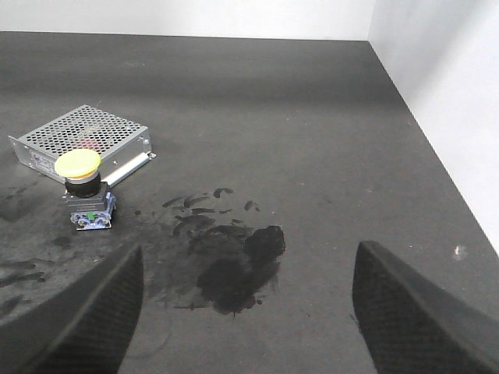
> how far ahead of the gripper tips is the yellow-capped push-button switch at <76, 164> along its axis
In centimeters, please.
Estimated 22.2 cm.
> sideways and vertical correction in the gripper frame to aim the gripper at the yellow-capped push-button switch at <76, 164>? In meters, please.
It's 0.149 m to the left and 0.043 m down in the gripper's frame.
